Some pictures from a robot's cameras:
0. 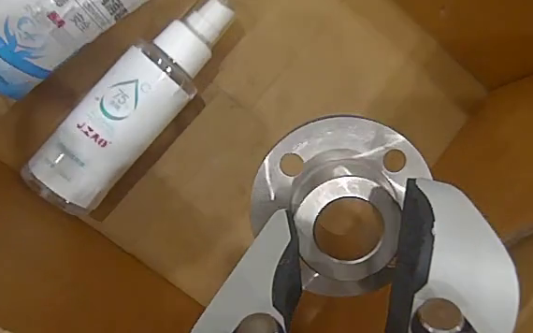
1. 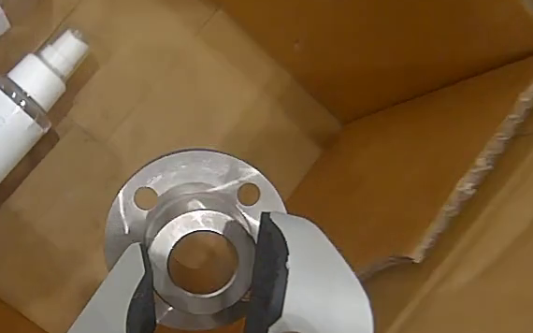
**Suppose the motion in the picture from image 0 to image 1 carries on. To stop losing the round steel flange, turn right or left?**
Left.

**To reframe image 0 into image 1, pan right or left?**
Right.

